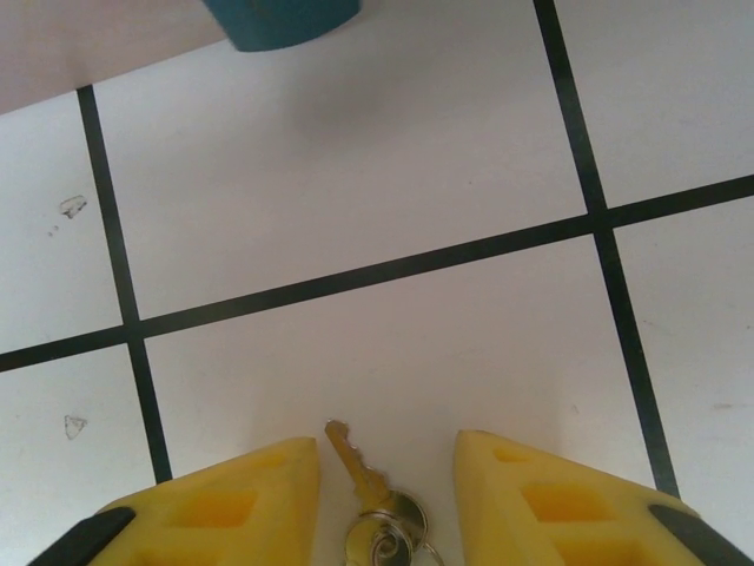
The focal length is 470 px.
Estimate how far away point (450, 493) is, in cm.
9.3
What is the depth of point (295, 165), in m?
0.097
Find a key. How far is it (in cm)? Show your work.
Position in the image: (372, 489)
Endpoints: (338, 421), (381, 506)
Size in the image = sqrt((381 - 338)^2 + (506 - 421)^2) = 95 px
Real size ≈ 1.9 cm
Depth = focal length * real size / size in the image = 470 * 1.9 / 95 = 9.4 cm
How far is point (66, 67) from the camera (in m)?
0.097
